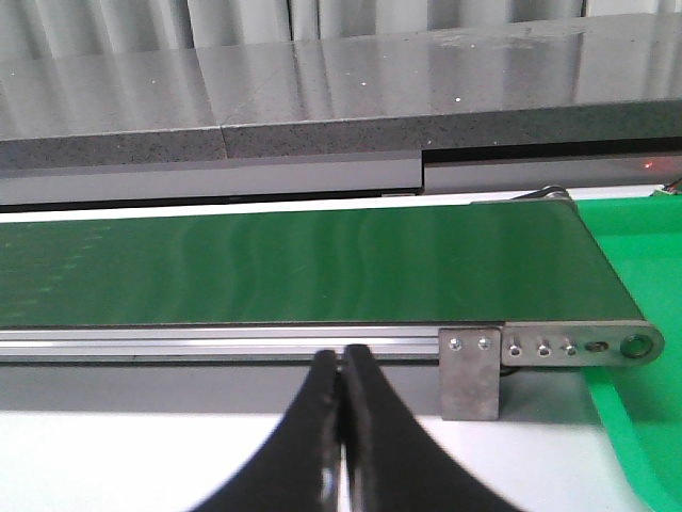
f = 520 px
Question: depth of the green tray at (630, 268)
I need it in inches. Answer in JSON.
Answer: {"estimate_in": 16.8}

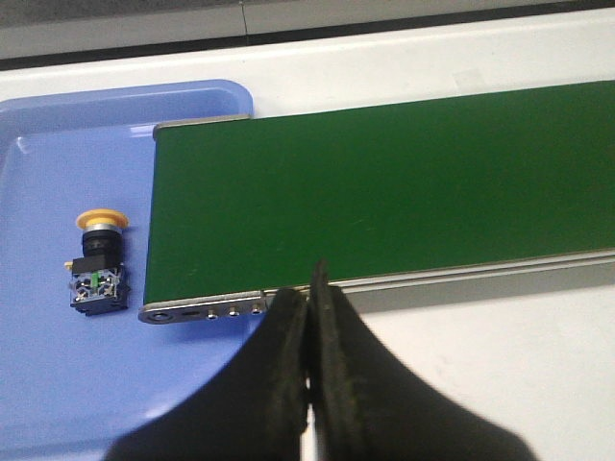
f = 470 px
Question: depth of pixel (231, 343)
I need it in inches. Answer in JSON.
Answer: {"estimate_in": 13.8}

